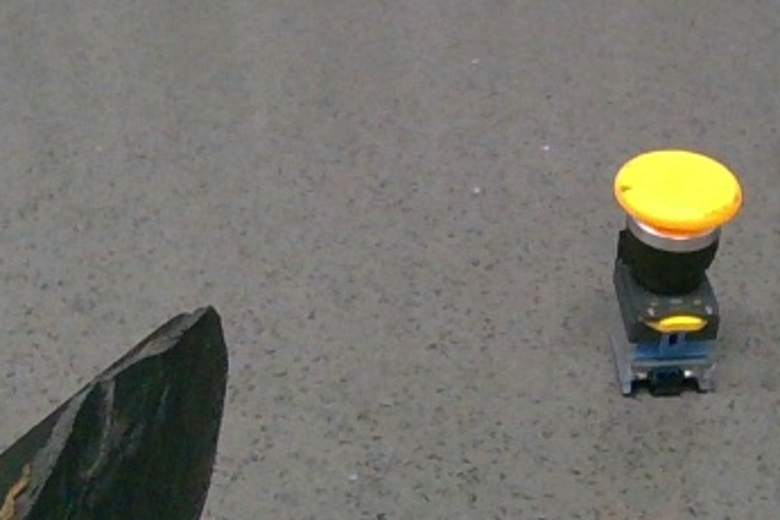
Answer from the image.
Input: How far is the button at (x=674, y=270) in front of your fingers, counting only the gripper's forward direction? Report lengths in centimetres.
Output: 13.7 cm.
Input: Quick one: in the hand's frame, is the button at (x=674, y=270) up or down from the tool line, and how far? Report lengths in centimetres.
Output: Down by 10.3 cm.
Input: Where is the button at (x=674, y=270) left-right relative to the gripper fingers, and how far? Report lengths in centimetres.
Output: Right by 4.3 cm.
